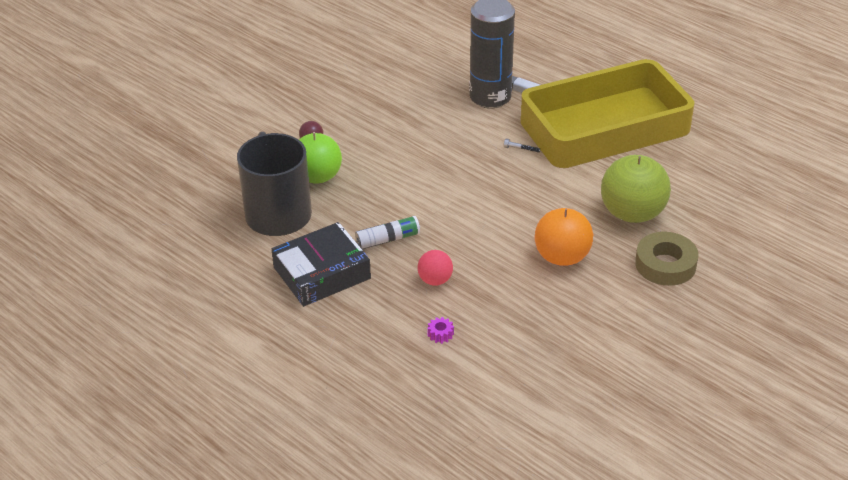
Query: How far is the tray seen at (606, 113) from me, looking through this camera?
Result: About 1.62 m
Query: How far is the battery seen at (387, 232) from me, looking through this camera?
Result: About 1.44 m
Query: How far is the mug seen at (274, 193) from me, looking through this camera?
Result: About 1.42 m
Query: How far is pixel (625, 97) from me, looking through this camera?
Result: About 1.65 m
Query: How far is the gear seen at (442, 326) from me, looking through this camera?
Result: About 1.35 m
